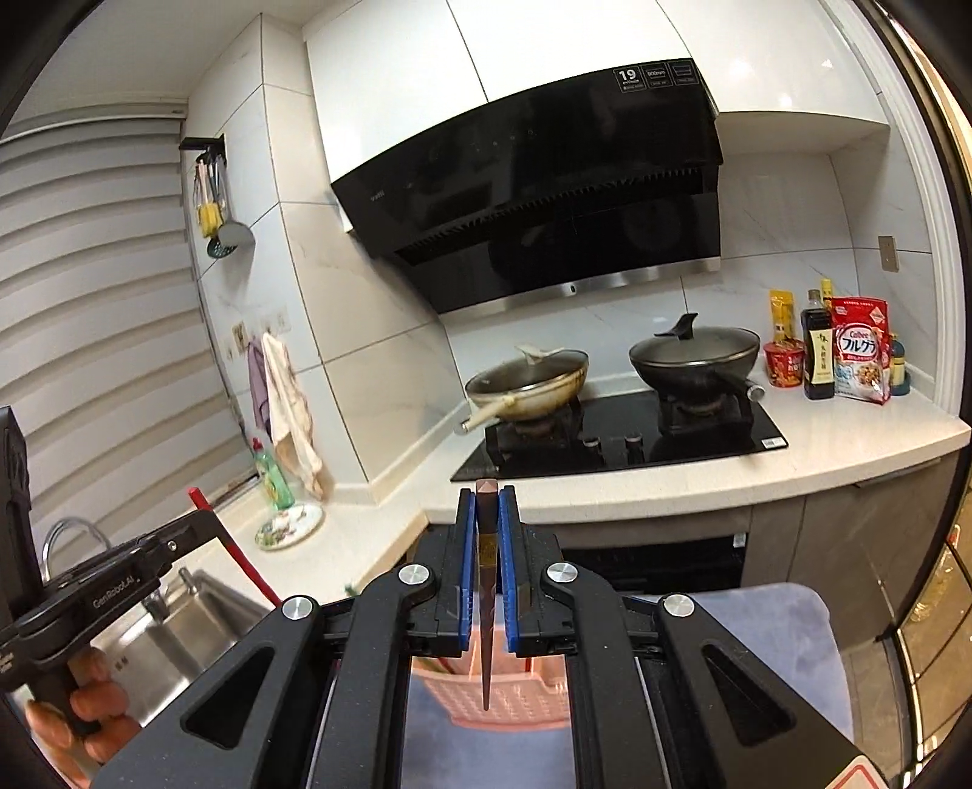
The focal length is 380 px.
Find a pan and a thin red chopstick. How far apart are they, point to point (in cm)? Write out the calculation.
Pan: pixel (528, 387), depth ≈ 83.9 cm
Thin red chopstick: pixel (197, 497), depth ≈ 16.7 cm
Gap across the image ≈ 27.7 cm
Depth gap = 83.9 - 16.7 = 67.2 cm
Total distance = √(gap across the image² + depth gap²) = √(27.7² + 67.2²) = 72.7 cm
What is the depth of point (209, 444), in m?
0.888
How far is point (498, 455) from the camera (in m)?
0.943
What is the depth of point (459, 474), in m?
0.907
